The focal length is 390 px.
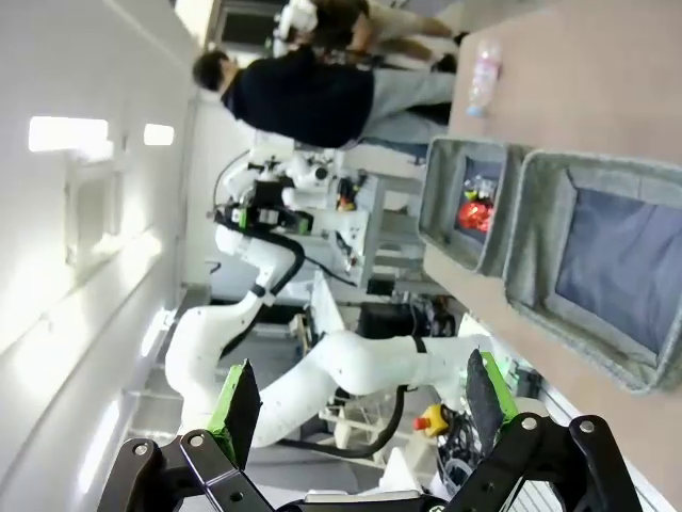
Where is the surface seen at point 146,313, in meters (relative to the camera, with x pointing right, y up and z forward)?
(-2.160, -0.531, 3.995)

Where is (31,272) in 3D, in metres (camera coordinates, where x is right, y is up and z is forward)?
(-1.758, -0.040, 1.737)

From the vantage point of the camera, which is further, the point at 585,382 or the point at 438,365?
the point at 438,365

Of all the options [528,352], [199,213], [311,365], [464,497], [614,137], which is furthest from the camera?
[199,213]

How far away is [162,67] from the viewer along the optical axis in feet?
12.164

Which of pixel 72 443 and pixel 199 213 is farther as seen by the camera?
pixel 199 213

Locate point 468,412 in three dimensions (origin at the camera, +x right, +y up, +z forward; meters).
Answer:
(0.313, -0.357, 0.875)

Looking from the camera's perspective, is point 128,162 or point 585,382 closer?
point 585,382

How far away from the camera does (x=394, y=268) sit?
239.9 centimetres

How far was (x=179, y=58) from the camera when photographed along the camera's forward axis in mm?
4286

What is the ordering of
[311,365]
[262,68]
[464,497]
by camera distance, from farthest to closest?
[262,68], [311,365], [464,497]

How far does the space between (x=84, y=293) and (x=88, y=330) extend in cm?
29.0

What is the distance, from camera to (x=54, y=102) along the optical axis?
175.4cm

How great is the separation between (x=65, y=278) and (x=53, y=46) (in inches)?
59.03

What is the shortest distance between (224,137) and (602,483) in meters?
6.178

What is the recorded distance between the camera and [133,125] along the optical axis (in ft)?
10.505

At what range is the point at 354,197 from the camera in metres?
2.254

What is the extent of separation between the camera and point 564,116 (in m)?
0.504

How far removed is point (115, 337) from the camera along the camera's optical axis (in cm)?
311.1

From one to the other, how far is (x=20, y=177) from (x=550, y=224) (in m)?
2.295

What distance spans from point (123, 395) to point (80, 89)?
8.965 ft

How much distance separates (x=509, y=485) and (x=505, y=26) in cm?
83.5

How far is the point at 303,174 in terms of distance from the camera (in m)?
1.966
